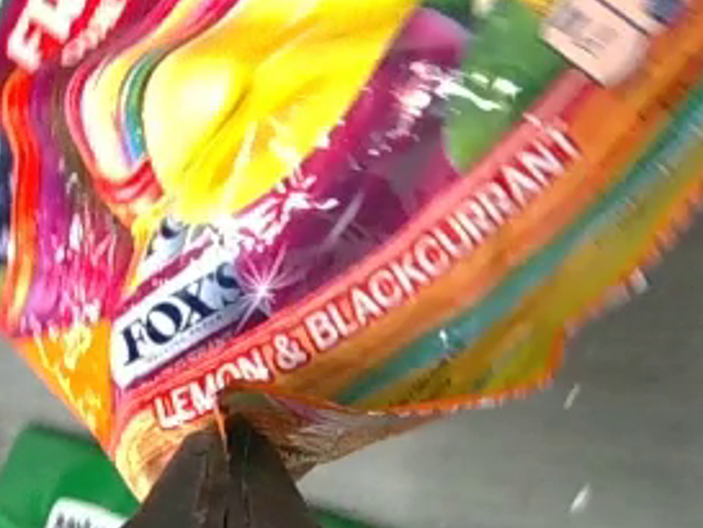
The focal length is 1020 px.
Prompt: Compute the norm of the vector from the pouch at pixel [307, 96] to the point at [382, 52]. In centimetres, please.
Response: Roughly 1.2 cm

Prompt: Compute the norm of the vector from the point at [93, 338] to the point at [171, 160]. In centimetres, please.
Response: Roughly 2.9 cm

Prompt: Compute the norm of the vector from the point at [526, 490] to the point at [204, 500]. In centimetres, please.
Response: Roughly 8.0 cm

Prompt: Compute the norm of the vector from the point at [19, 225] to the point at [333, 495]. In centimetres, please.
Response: Roughly 7.8 cm

